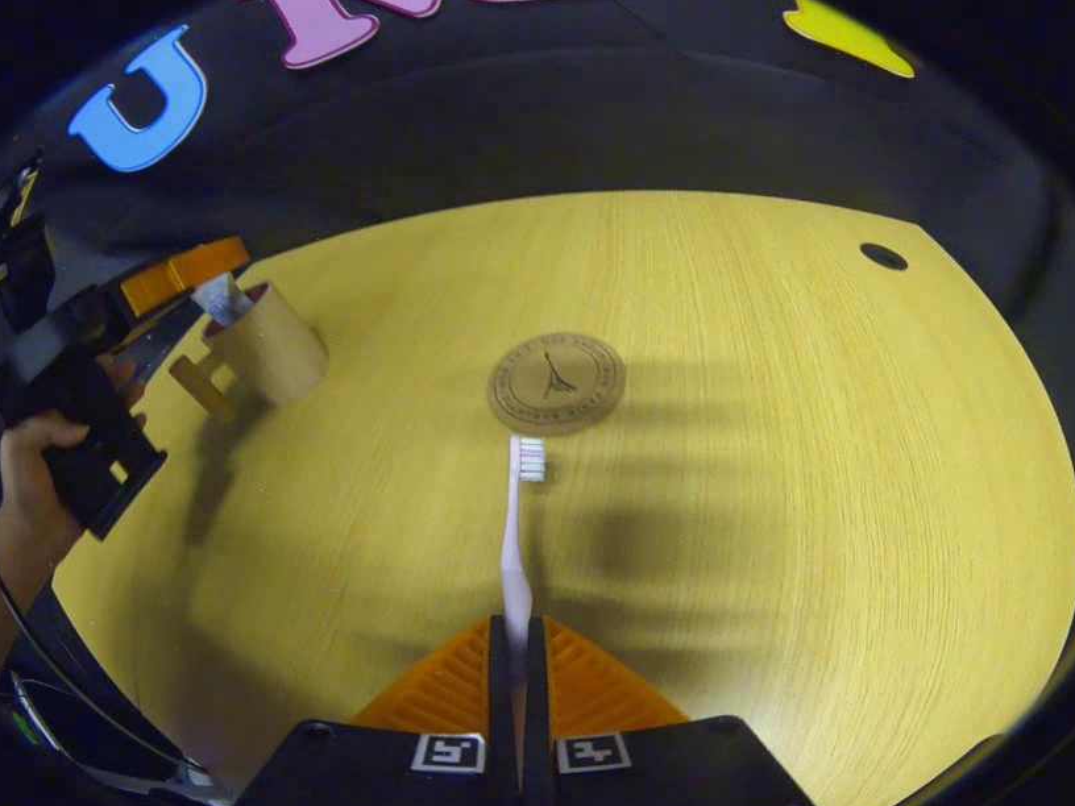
Quick check: width of the round coaster?
[a] 10 centimeters [b] 15 centimeters
a
Find the distance between the cup and the camera.
[a] 31 centimeters [b] 17 centimeters [c] 56 centimeters
a
Which of the desktop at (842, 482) and the round coaster is at the front, depth-wise?
[a] the round coaster [b] the desktop
b
What distance separates the tube from the camera?
[a] 19 centimeters [b] 13 centimeters [c] 29 centimeters
c
